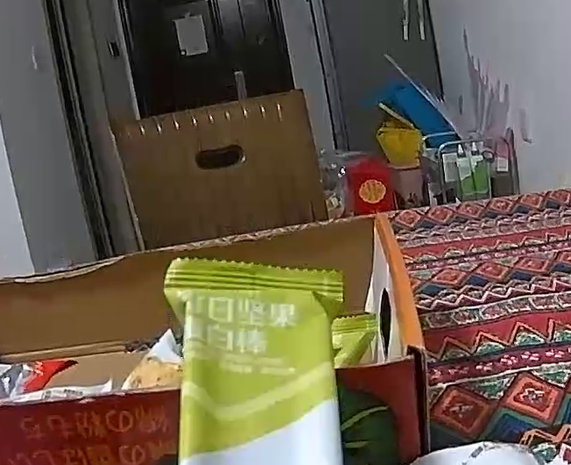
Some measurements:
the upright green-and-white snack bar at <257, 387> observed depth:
15 cm
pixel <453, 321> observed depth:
41 cm
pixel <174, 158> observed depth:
128 cm
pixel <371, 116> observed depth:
311 cm
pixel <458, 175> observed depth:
203 cm
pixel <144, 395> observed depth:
21 cm
